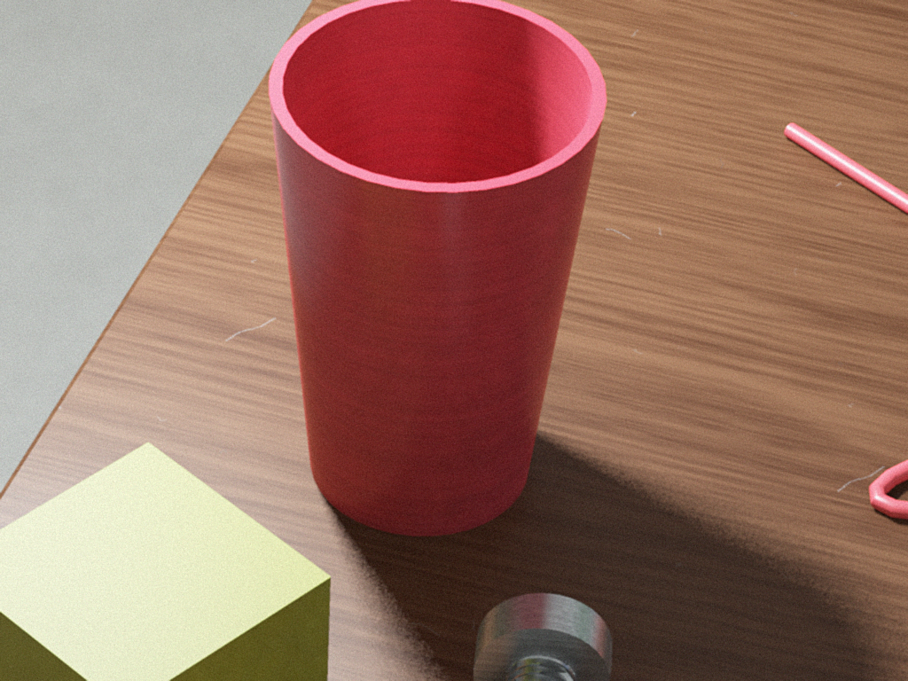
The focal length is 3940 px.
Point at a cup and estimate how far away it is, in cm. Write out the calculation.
Location: (429, 262)
Edge pixels: (288, 268), (570, 268)
Apparent size = 570 − 288 = 282 px
True size ≈ 6.4 cm
Depth = focal length × true size / apparent size = 3940 × 6.4 / 282 = 89.4 cm
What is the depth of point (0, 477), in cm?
198.7
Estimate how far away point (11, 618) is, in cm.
82.0
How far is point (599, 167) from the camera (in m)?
1.04
